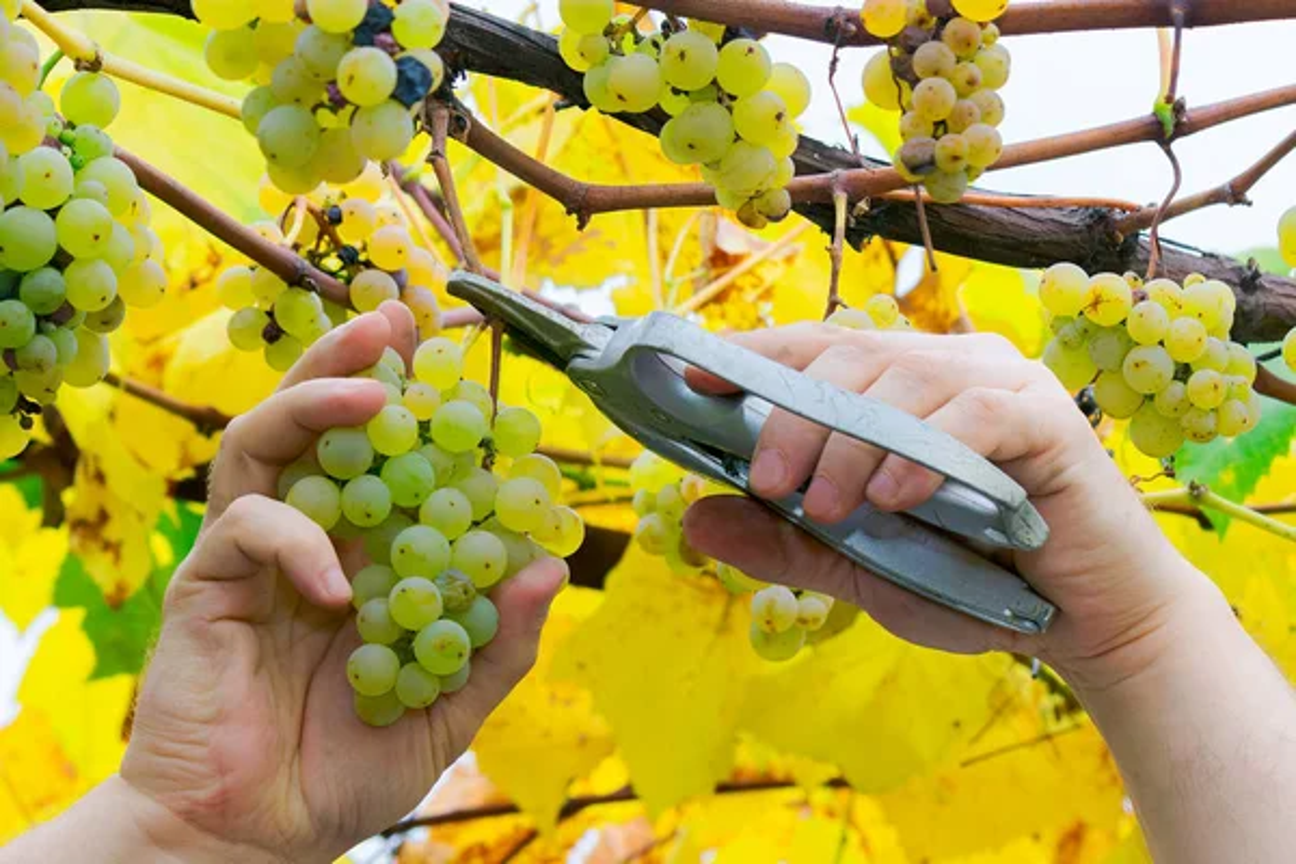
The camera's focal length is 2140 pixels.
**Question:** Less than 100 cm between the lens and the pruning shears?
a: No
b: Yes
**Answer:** b

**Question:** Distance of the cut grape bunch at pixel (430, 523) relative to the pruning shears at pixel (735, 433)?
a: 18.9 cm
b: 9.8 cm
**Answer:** b

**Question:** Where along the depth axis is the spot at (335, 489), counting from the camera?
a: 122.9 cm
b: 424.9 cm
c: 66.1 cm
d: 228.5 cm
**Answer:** c

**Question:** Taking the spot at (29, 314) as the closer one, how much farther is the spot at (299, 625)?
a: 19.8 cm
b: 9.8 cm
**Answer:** b

